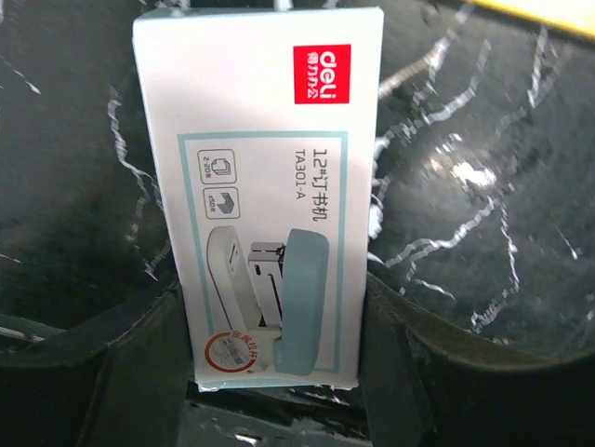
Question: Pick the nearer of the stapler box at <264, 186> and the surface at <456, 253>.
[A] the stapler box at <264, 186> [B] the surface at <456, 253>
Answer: A

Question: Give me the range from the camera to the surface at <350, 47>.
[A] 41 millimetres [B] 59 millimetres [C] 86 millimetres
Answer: C

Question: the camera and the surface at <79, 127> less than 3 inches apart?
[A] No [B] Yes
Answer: A

